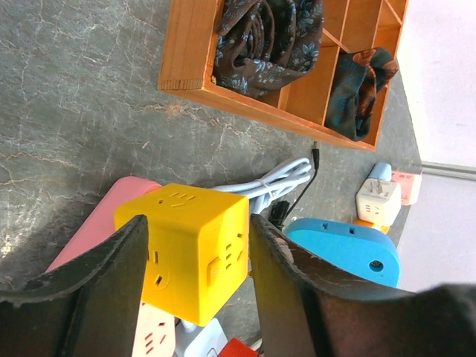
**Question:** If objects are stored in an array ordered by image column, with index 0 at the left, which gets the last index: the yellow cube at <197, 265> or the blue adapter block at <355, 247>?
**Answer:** The blue adapter block

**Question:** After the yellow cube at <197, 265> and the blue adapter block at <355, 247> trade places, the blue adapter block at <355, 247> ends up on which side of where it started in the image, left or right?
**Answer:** Left

